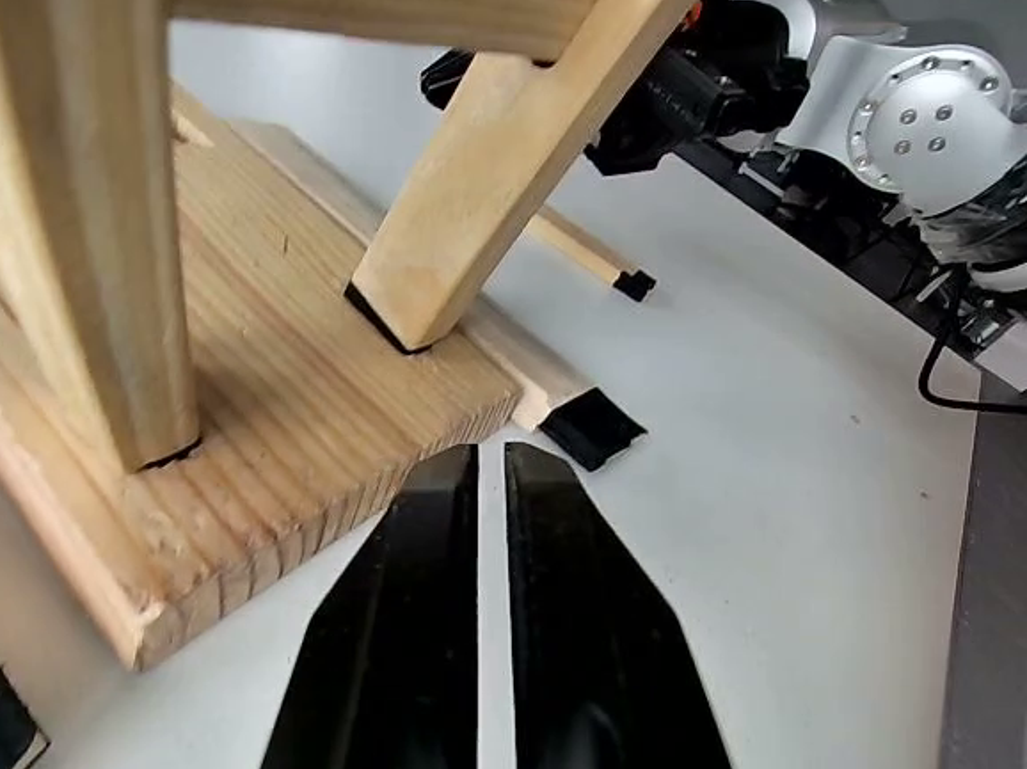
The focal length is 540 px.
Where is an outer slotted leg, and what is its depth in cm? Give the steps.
Location: (519, 119)
Opposite edges: (465, 82), (571, 161)
Size in the image = sqrt((571 - 465)**2 + (161 - 82)**2) = 132 px
Actual size ~ 3.8 cm
Distance from the camera = focal length * actual size / size in the image = 540 * 3.8 / 132 = 15.5 cm
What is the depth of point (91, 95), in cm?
7.6
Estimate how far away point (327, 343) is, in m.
0.18
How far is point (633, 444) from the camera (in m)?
0.25
